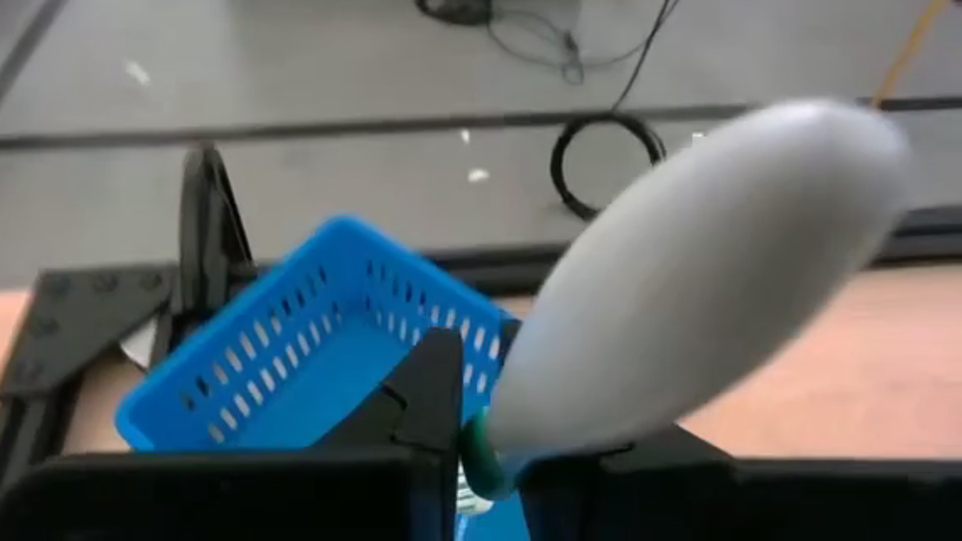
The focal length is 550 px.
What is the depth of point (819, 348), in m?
0.266
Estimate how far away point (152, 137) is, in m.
1.597
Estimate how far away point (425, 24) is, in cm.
201.6
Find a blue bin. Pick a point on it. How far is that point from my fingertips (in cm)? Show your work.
Where the fingertips would meet: pixel (478, 338), depth: about 11.0 cm
Blue bin: pixel (290, 356), depth: about 23.8 cm
Ahead = object depth - fingertip depth = 23.8 - 11.0 = 12.8 cm
Right of the fingertips: about -7.0 cm
Down from the fingertips: about 3.0 cm
Distance = sqrt(ahead^2 + right^2 + down^2) = sqrt(12.8^2 + (-7.0)^2 + 3.0^2) = 14.9 cm
